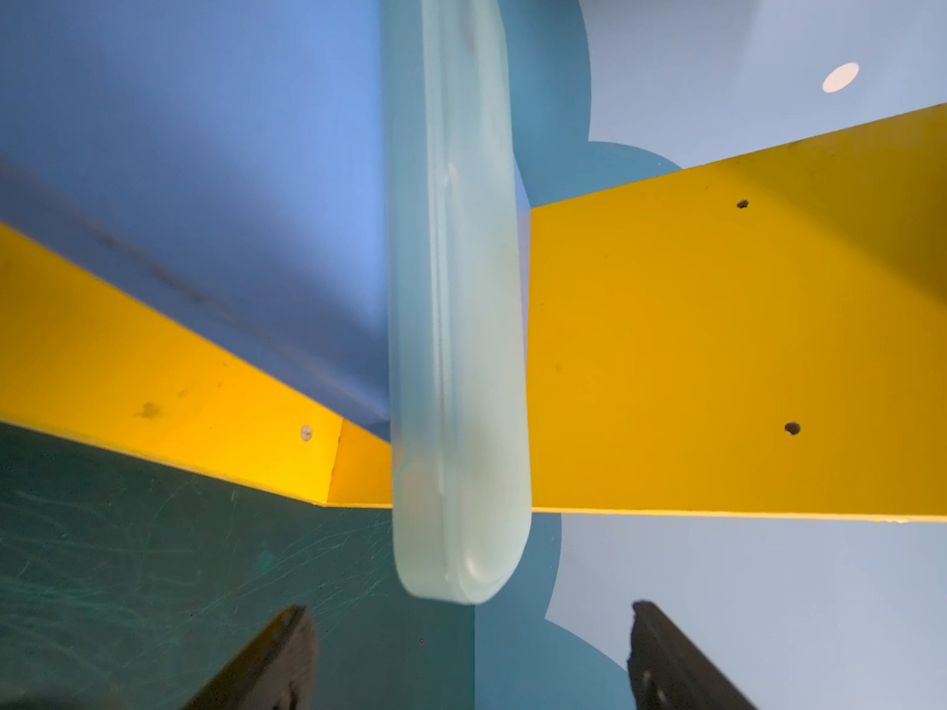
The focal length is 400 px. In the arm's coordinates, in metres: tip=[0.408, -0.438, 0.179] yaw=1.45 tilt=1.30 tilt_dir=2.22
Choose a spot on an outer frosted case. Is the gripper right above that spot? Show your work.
Outer frosted case: at (459, 421)
Where the gripper would land: (67, 570)
Offset right in the image ≈ -0.001 m
Offset up in the image ≈ 0.042 m
Image right, in the arm's axes = (cos(yaw), sin(yaw)) = (cos(1.45), sin(1.45)) = (0.121, 0.993)
Image up, in the arm's axes = (-sin(yaw), cos(yaw)) = (-0.993, 0.121)
Move = offset right · image right + offset up · image up = -0.001 · (0.121, 0.993) + 0.042 · (-0.993, 0.121) = (-0.042, 0.004) m
Goal = tip + move = (0.408, -0.438) + (-0.042, 0.004) = (0.366, -0.434) m
Distance to move = √((-0.042)² + 0.004²) = 0.042 m
Lined up (within 0.02 m)? 0.042 ≥ 0.02, so no
